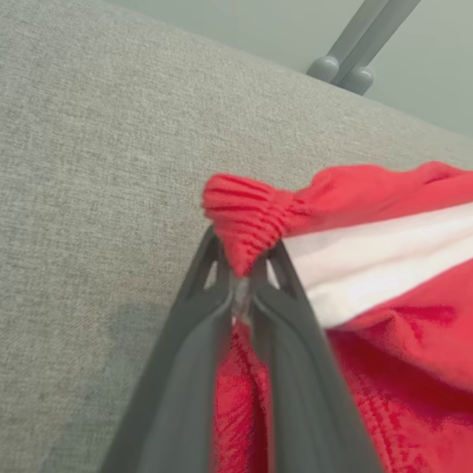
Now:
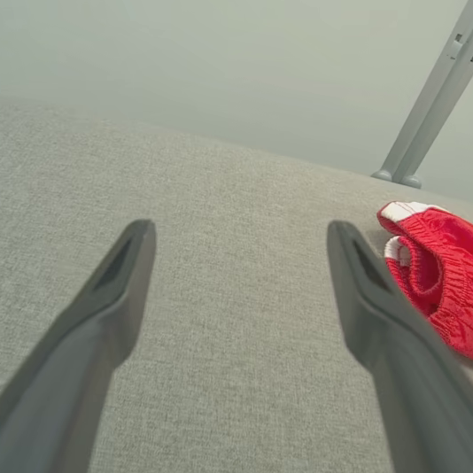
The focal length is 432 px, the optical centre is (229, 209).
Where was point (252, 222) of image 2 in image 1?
[70, 207]
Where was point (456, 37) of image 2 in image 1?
out of view
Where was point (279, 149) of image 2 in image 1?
[192, 10]
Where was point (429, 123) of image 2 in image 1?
out of view
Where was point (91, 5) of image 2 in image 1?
out of view
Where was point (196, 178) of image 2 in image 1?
out of view
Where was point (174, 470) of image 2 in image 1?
out of view
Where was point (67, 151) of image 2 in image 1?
out of view
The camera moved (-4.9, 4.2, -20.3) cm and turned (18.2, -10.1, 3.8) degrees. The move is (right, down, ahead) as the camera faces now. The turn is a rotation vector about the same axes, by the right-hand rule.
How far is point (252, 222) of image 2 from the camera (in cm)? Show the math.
In image 1: (70, 207)
Lens distortion: small
Without the rotation = (70, 207) rotated by (-18.2, 10.1, -3.8) degrees = (151, 354)
Disparity in y = 354 − 222 = 132 px
Pixels from centre = 354 − 209 = 145 px
Depth = (focal length × move down − pixels from centre × move ahead) / disparity = (432 × 4.2 − 145 × (-20.3)) / 132 = (1814.4 − (-2943.5)) / 132 = 4757.9 / 132 = 36.0 cm
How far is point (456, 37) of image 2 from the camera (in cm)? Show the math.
In image 1: out of view, so can't triangulate
Depth ≈ 68.0 cm
